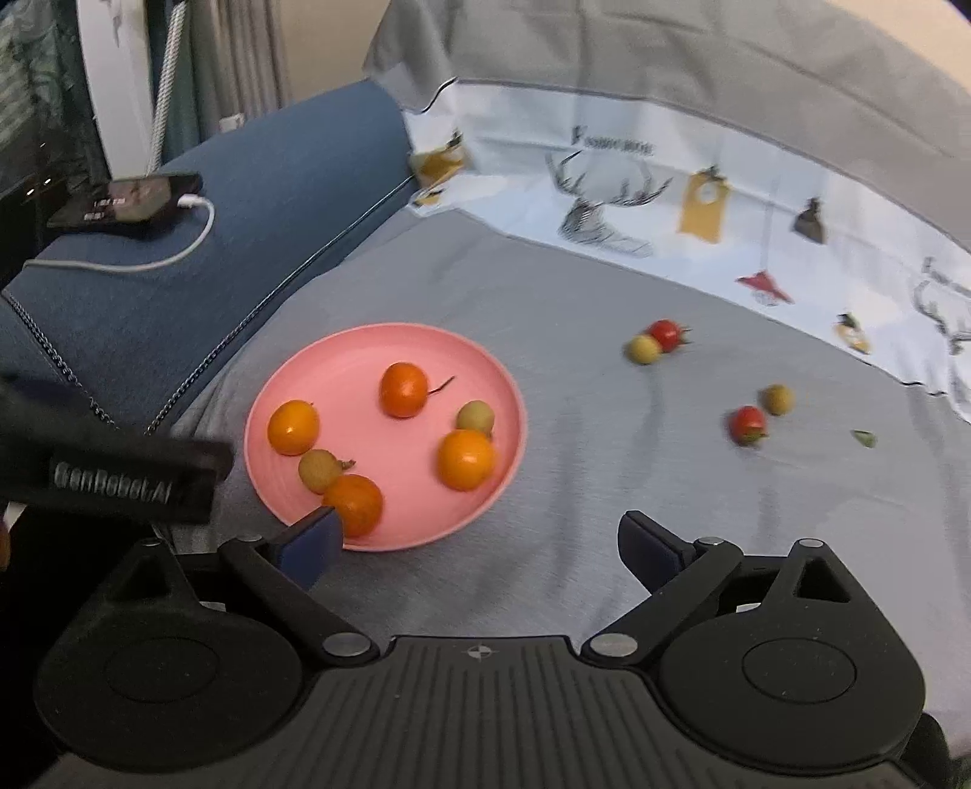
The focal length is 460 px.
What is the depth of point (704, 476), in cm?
31.4
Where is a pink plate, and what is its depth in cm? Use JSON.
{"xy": [335, 374], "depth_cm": 35.3}
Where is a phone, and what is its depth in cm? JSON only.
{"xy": [126, 206], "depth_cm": 24.8}
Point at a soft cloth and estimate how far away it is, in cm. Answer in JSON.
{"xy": [622, 436], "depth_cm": 34.0}
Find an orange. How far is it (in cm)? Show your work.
Pixel: (466, 456)
Opposite edges: (465, 430), (465, 490)
Apparent size = 490 - 430 = 60 px
Actual size: about 3.9 cm
Depth = focal length * actual size / apparent size = 460 * 3.9 / 60 = 29.9 cm
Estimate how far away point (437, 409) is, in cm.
33.9
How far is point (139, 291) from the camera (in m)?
0.246
